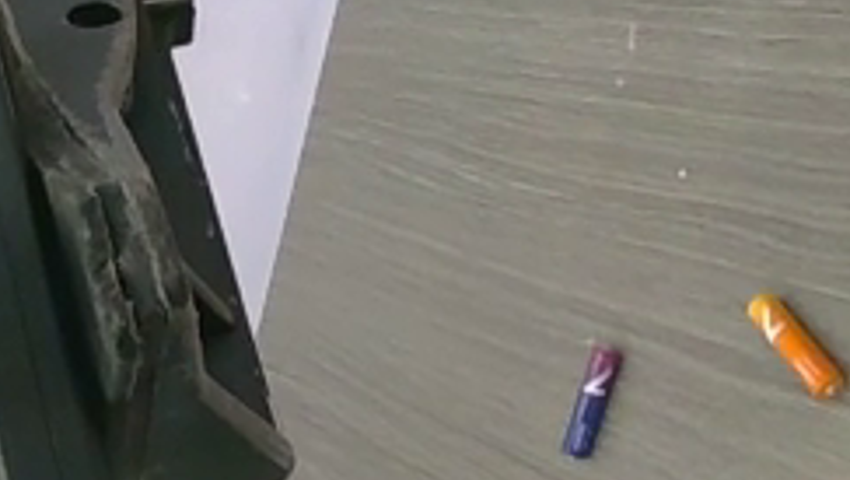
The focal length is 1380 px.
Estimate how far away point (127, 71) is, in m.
0.171
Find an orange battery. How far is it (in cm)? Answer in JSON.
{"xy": [767, 306], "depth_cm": 44.7}
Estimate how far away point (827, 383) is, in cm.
42.5
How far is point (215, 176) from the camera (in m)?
0.799
